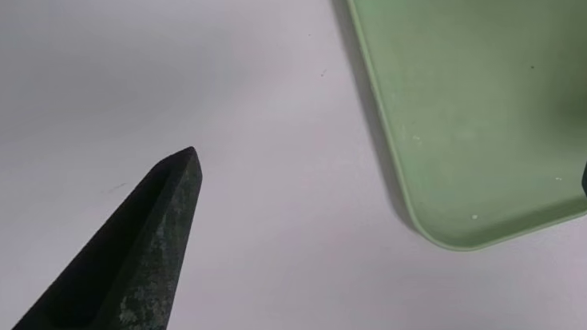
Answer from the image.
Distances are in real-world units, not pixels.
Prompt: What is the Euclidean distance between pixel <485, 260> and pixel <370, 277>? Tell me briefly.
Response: Best guess: 2.7 inches.

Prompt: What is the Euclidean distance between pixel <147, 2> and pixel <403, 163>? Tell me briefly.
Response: Best guess: 6.2 inches.

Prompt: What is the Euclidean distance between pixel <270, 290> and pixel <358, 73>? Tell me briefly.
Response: Best guess: 5.2 inches.

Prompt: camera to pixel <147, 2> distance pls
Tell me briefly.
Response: Roughly 10.8 inches from the viewpoint.

